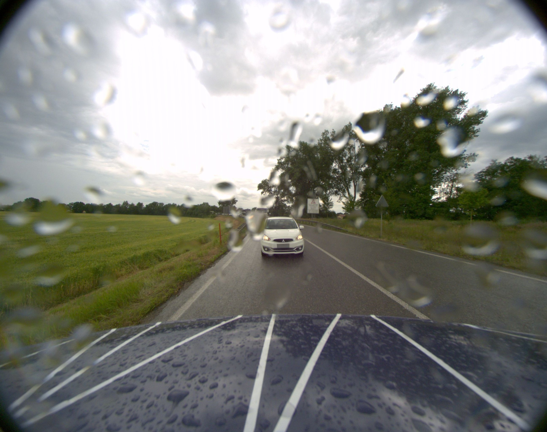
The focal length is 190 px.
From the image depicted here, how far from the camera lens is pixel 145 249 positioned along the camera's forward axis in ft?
41.8

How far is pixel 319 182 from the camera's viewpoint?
76729 mm

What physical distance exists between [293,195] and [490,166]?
152 feet

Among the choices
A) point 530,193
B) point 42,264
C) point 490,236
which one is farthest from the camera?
point 530,193

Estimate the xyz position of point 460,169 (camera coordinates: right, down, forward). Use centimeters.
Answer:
(4067, -1065, 4200)

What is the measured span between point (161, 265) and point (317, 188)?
246ft

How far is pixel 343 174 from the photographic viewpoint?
57.5m

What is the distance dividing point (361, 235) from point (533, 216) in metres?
30.8

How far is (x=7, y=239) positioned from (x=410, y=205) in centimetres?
5496

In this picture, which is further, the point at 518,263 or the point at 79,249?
the point at 79,249

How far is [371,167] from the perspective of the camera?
56.1m

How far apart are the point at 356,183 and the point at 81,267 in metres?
67.1

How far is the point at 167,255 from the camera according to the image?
11.2m

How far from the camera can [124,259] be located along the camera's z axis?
360 inches

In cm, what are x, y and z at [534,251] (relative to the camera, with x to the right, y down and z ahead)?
(1265, 165, 935)

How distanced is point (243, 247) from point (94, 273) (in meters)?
5.78

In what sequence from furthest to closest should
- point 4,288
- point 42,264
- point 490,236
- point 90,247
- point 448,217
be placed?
point 448,217, point 490,236, point 90,247, point 42,264, point 4,288

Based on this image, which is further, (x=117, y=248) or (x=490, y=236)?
(x=490, y=236)

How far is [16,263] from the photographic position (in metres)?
8.78

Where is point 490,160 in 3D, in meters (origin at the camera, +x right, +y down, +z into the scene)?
(38.02, -10.06, 33.74)

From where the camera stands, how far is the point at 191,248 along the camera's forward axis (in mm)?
13855

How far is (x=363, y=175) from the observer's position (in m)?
64.3

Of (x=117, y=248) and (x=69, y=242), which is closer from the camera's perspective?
(x=117, y=248)
